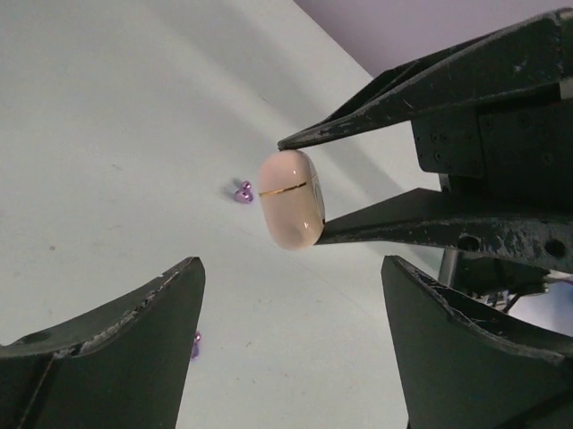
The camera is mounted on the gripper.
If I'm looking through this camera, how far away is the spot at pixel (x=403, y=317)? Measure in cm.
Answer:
Roughly 11.4 centimetres from the viewpoint.
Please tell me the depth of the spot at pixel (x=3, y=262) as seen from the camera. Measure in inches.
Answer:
About 13.0 inches.
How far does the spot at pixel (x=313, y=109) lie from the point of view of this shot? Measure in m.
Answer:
I'd say 0.607 metres.
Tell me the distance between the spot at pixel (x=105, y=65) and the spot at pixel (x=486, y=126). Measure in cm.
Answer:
roughly 42.7 centimetres
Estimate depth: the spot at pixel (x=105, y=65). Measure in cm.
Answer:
Looks like 44.5 centimetres.
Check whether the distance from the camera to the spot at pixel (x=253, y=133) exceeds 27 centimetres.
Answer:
yes
